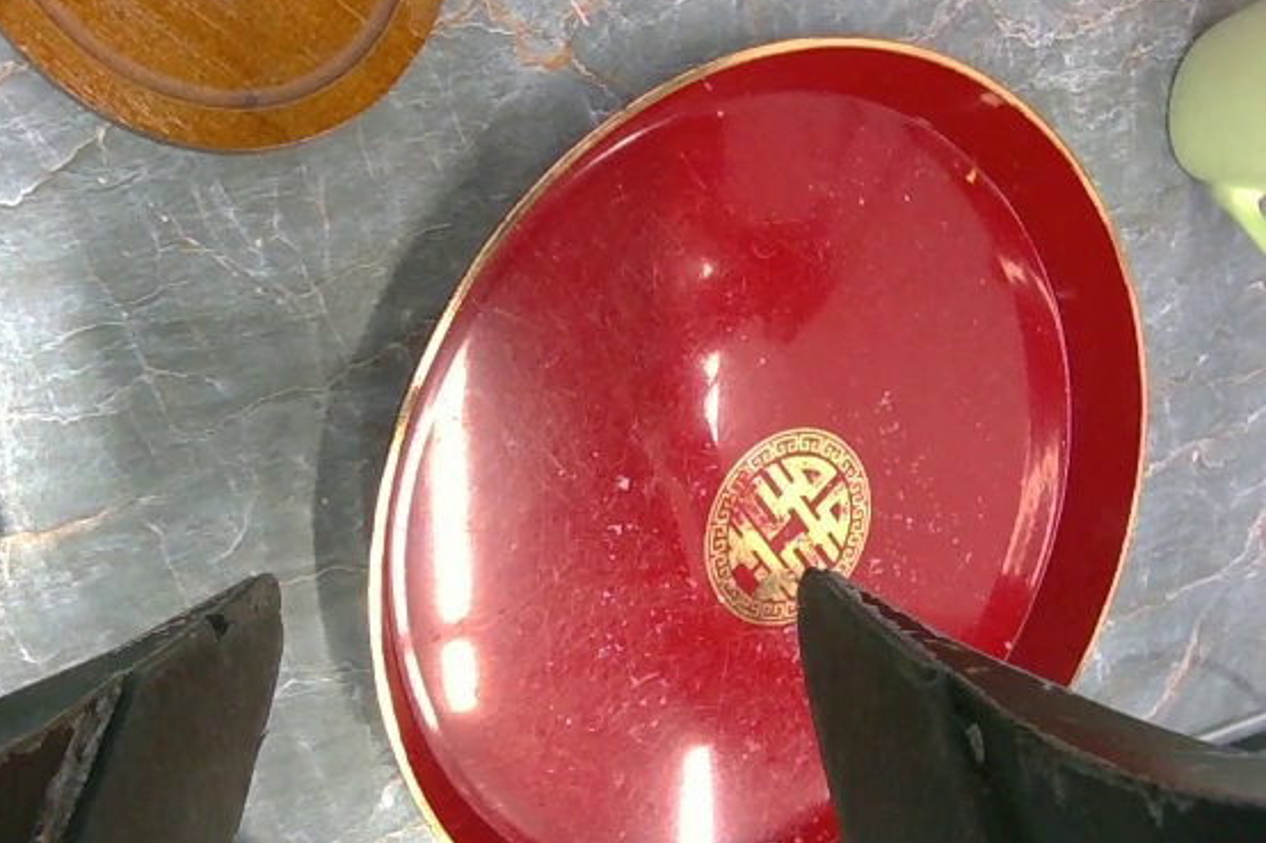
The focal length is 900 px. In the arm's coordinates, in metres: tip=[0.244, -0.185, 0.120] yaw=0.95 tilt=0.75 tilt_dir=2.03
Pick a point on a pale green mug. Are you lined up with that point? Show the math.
Pale green mug: at (1216, 101)
Spot straight below the gripper: (390, 483)
Error right in the image: about 0.310 m
Error up in the image: about 0.117 m
Image right, in the arm's axes = (cos(yaw), sin(yaw)) = (cos(0.95), sin(0.95)) = (0.582, 0.813)
Image up, in the arm's axes = (-sin(yaw), cos(yaw)) = (-0.813, 0.582)
Move = error right * image right + error up * image up = 0.310 * (0.582, 0.813) + 0.117 * (-0.813, 0.582) = (0.085, 0.320) m
Target = tip + move = (0.244, -0.185) + (0.085, 0.320) = (0.329, 0.135) m
Distance to move = sqrt(0.085^2 + 0.320^2) = 0.331 m
Lined up (within 0.02 m)? 0.331 >= 0.02, so no
